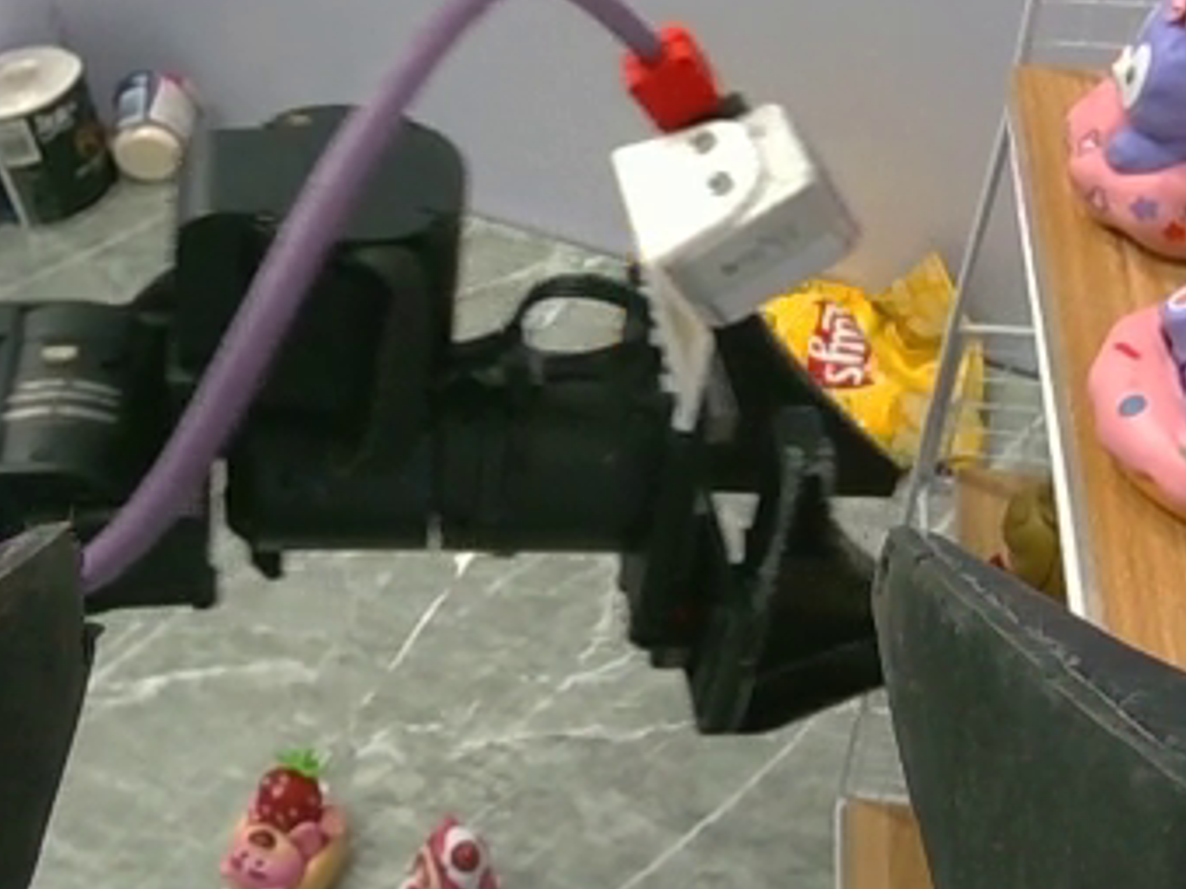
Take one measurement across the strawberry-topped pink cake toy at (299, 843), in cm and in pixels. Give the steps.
True size ≈ 5.2 cm
Edge pixels: (246, 815), (342, 866)
Apparent size = √((342 − 246)² + (866 − 815)²) = 109 px
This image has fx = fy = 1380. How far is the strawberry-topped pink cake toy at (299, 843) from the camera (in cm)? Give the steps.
Distance from the camera = focal length × true size / apparent size = 1380 × 5.2 / 109 = 65.8 cm
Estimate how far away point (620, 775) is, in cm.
69.8
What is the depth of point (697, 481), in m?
0.355
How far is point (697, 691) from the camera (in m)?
0.380
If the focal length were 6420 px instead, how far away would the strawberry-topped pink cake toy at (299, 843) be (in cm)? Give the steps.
Distance from the camera = focal length × true size / apparent size = 6420 × 5.2 / 109 = 306.3 cm
